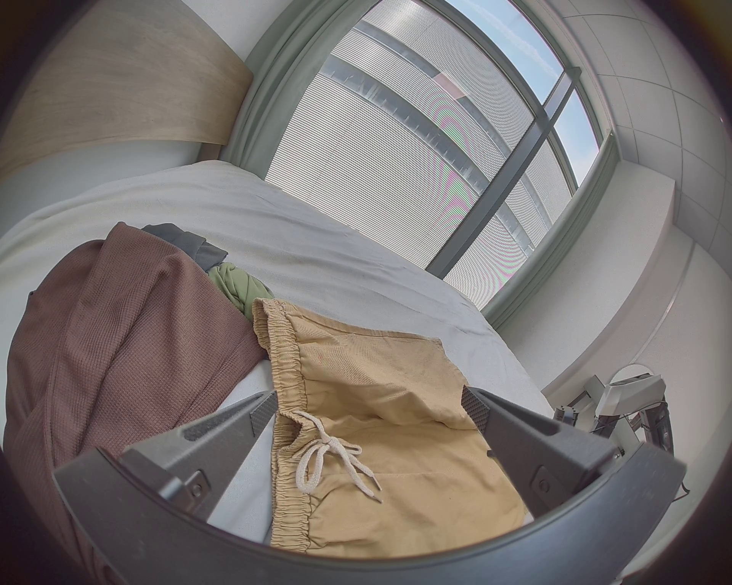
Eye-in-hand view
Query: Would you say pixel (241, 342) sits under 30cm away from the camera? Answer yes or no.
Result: yes
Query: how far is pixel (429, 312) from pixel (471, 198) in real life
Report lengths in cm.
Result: 112.4cm
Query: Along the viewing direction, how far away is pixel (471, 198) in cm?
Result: 127.9cm
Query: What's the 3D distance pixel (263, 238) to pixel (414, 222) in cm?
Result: 111.3cm
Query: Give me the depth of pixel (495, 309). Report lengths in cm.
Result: 165.1cm
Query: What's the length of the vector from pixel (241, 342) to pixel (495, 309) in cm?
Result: 199.6cm
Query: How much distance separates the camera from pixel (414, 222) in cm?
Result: 130.8cm
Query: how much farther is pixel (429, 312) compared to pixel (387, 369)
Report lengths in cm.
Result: 34.5cm
